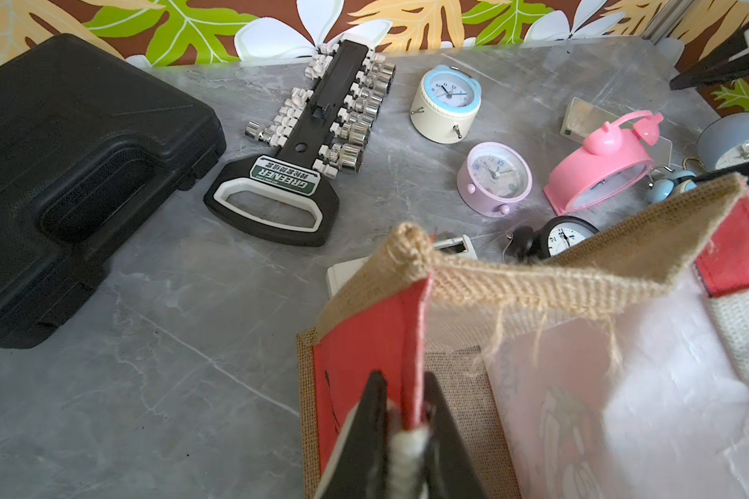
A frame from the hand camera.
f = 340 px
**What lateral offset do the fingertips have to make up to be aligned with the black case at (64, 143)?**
Approximately 28.2 cm left.

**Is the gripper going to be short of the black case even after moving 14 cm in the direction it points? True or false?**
True

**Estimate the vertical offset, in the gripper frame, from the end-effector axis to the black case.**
Estimate: 0.3 cm up.

